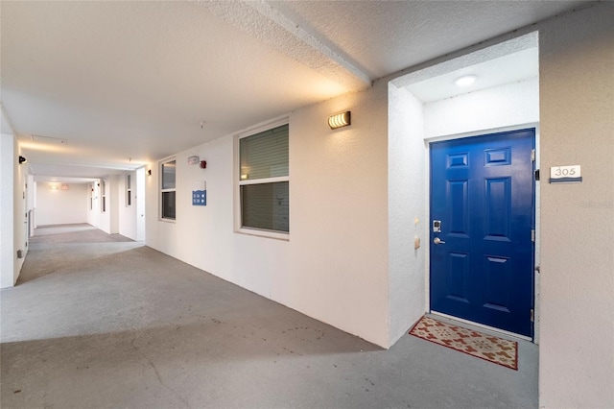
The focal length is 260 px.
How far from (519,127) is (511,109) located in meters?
0.17

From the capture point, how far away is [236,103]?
114 inches

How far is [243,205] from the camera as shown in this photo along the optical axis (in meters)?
4.13

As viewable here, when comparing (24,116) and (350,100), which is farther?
(24,116)

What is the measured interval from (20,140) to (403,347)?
21.6 ft

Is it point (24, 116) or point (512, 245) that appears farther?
point (24, 116)

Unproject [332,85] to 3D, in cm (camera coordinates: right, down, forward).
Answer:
(23, -109, 242)

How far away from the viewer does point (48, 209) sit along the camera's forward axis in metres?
13.6

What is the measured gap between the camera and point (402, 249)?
8.31 feet

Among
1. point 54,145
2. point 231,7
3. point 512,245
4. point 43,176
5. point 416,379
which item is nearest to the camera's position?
point 231,7

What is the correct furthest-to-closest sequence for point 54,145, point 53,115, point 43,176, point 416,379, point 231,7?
point 43,176, point 54,145, point 53,115, point 416,379, point 231,7

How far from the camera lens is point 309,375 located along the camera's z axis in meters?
1.96

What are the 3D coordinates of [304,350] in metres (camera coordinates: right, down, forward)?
(-0.02, 1.26, 2.28)

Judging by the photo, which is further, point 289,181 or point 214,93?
point 289,181

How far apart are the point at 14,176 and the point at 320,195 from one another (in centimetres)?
498

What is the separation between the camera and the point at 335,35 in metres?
1.72

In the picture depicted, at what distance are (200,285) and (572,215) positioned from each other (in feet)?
13.9

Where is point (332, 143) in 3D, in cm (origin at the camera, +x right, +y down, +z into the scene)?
(26, -62, 271)

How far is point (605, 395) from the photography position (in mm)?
1421

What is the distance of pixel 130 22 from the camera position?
1570mm

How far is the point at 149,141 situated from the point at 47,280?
280cm

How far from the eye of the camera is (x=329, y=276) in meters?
2.75

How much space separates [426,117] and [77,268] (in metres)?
6.59
